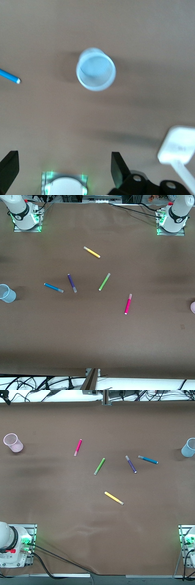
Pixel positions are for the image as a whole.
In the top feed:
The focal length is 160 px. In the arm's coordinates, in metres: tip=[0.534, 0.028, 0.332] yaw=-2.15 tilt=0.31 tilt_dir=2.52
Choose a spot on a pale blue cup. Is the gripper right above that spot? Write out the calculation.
Pale blue cup: at (96, 68)
Going straight down, the gripper lands at: (73, 71)
Error right in the image ≈ 0.064 m
Error up in the image ≈ 0.011 m
Image right, in the arm's axes = (cos(yaw), sin(yaw)) = (cos(-2.15), sin(-2.15)) = (-0.547, -0.837)
Image up, in the arm's axes = (-sin(yaw), cos(yaw)) = (0.837, -0.547)
Move = error right × image right + error up × image up = 0.064 × (-0.547, -0.837) + 0.011 × (0.837, -0.547) = (-0.026, -0.060) m
Target = tip + move = (0.534, 0.028) + (-0.026, -0.060) = (0.508, -0.032) m
Length of the move = √((-0.026)² + (-0.060)²) = 0.065 m
Lined up (within 0.02 m)? 0.065 ≥ 0.02, so no
